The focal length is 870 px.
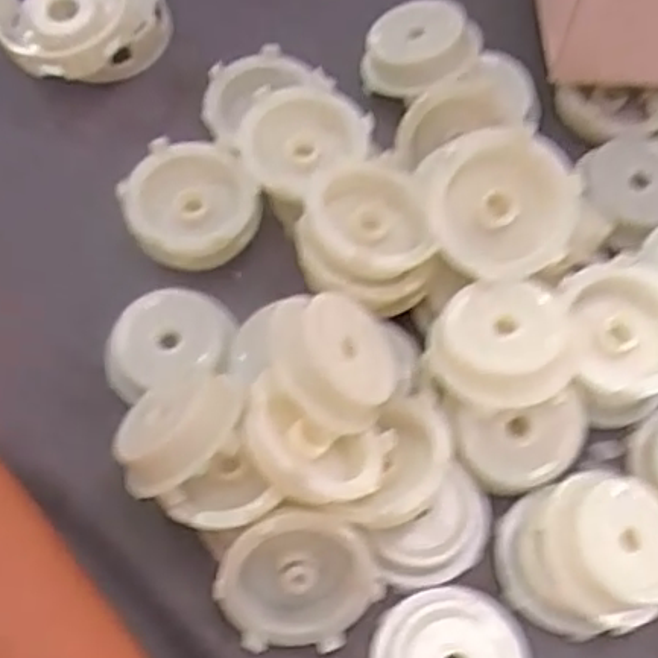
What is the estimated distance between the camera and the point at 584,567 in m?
0.309

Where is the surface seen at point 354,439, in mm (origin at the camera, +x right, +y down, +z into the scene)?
(9, 41, 318)

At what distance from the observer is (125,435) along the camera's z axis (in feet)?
1.046

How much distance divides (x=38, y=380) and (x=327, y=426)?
0.138 metres

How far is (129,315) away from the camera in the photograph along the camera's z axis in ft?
1.176

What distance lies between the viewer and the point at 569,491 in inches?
12.50

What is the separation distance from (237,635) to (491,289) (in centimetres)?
15.8

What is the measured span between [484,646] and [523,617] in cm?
2.7

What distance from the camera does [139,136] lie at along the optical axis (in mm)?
419

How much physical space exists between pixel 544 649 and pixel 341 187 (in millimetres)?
192

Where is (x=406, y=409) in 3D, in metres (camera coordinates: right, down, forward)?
(0.029, 0.030, 0.328)

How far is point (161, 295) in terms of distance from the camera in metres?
0.358

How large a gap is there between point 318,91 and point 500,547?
0.204 metres

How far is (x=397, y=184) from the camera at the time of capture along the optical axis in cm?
35.5

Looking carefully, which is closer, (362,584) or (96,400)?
(362,584)

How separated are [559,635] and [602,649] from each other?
15 mm

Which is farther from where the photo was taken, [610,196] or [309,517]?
[610,196]

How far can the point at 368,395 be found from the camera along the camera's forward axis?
31.0 centimetres

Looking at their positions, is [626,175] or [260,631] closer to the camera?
[260,631]

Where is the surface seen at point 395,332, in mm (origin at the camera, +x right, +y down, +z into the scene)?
(27, 1, 358)

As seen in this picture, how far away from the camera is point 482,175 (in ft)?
1.104
